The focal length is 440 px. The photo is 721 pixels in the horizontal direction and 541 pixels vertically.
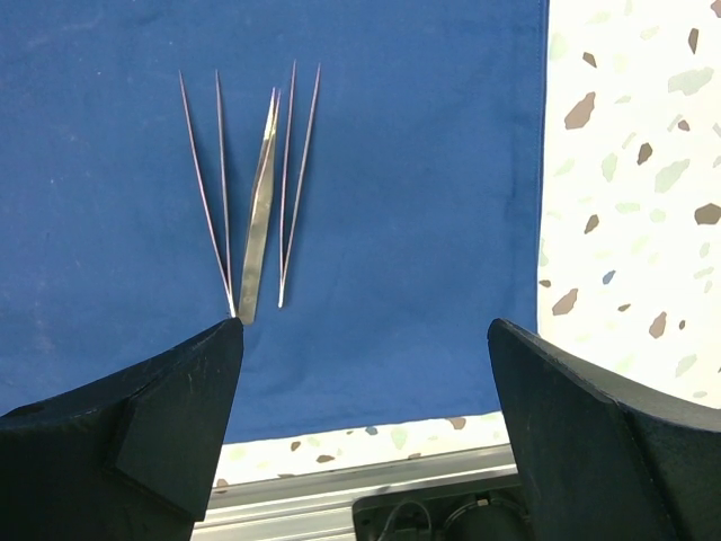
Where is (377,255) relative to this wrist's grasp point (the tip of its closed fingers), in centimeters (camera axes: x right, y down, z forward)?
(0.6, -3.1, 10.5)

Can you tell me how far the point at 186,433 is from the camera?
0.337ft

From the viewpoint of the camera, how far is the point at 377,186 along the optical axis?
24.1 centimetres

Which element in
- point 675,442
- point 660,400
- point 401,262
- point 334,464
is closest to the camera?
point 675,442

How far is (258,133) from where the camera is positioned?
0.226m

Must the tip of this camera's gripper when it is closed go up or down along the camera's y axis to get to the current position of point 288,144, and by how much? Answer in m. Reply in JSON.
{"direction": "up", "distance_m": 0.086}

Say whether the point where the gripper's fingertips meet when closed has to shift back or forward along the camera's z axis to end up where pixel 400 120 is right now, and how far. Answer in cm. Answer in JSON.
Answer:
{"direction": "forward", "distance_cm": 8.0}

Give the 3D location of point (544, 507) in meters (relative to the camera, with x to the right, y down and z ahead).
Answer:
(0.041, 0.054, 0.103)

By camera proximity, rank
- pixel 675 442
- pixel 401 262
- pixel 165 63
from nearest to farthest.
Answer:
1. pixel 675 442
2. pixel 165 63
3. pixel 401 262

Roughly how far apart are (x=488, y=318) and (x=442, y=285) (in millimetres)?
38

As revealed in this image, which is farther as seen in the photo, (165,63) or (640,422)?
(165,63)

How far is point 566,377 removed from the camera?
3.67 inches

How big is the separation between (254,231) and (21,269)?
12.9 cm

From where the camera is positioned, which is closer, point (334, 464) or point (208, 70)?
point (208, 70)

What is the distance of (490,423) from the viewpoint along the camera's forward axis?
1.062 ft

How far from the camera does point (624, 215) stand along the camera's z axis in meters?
0.268

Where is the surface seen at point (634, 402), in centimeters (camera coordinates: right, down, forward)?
(4.7, 2.2, 7.8)

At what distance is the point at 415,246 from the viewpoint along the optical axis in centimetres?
25.5

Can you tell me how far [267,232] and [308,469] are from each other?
7.36 inches

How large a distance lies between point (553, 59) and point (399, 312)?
16.1 centimetres

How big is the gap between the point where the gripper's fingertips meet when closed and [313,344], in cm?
13.1

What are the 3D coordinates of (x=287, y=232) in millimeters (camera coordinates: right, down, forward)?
(-45, -25, 244)

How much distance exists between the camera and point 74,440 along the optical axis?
0.211 ft

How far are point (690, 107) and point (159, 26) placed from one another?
0.283 m

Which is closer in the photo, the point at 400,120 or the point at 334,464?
the point at 400,120

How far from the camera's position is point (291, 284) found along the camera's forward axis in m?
0.256

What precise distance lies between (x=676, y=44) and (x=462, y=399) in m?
0.239
